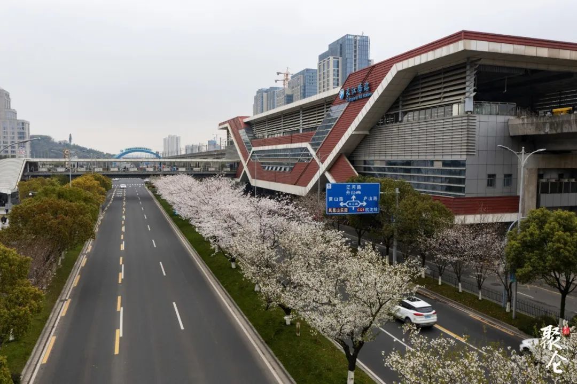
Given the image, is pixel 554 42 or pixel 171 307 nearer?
pixel 171 307

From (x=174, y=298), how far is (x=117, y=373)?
10.2m

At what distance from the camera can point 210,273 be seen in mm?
34781

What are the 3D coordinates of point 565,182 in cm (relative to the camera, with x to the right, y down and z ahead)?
(2877, -94, 4144)

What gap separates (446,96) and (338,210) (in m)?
19.8

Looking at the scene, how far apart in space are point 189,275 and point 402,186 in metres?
20.2

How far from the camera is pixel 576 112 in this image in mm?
33750

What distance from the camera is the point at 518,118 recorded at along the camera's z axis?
3831cm

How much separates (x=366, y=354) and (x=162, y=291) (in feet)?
54.0

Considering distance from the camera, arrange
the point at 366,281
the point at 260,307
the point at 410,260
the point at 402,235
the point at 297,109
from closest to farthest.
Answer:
the point at 366,281
the point at 410,260
the point at 260,307
the point at 402,235
the point at 297,109

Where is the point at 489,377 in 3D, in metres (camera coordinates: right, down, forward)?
(8.64, 7.99, 17.14)

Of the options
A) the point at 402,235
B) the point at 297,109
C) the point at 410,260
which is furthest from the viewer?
the point at 297,109

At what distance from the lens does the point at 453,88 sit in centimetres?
3944

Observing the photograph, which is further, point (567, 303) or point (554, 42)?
point (554, 42)

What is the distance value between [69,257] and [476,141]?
40.5m

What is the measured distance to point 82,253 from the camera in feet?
136

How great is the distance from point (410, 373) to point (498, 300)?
66.4 feet

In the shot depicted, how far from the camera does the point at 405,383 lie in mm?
10789

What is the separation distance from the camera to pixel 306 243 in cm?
2367

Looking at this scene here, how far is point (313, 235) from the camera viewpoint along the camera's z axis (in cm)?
2455

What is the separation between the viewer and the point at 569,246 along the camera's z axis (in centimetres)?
1998

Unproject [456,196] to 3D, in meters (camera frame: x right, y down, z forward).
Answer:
(16.28, 0.41, 38.66)

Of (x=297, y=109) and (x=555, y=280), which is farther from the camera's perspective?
(x=297, y=109)
